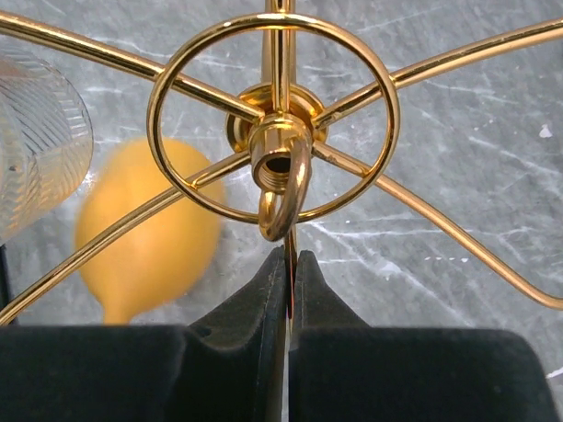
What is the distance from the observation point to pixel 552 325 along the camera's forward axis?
291mm

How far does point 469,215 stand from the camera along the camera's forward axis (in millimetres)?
308

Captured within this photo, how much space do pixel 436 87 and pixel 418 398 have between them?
0.346 m

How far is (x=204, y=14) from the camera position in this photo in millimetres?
340

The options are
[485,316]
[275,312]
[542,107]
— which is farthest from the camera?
[542,107]

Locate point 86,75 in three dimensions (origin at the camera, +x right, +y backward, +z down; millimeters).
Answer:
(-155, -327, -108)

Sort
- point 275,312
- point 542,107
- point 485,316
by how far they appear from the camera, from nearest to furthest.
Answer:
point 275,312, point 485,316, point 542,107

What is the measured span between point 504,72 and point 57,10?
1.253 ft

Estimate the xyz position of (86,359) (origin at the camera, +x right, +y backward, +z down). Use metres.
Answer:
(-0.016, -0.033, 0.012)

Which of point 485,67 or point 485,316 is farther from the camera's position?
point 485,67

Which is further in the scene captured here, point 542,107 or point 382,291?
point 542,107

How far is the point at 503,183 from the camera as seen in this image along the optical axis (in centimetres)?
31.4

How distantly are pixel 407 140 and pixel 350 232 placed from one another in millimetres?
90

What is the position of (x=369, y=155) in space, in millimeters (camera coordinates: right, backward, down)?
(71, -316, -44)

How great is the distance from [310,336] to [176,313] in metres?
0.275

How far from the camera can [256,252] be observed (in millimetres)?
300

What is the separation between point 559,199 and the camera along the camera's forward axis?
1.023 ft

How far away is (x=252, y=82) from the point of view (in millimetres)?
327

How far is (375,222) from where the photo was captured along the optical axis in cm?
30.6

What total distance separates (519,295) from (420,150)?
0.448ft

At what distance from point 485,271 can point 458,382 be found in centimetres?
30.8

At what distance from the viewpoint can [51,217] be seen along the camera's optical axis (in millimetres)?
304

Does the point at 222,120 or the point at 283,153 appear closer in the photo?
the point at 283,153
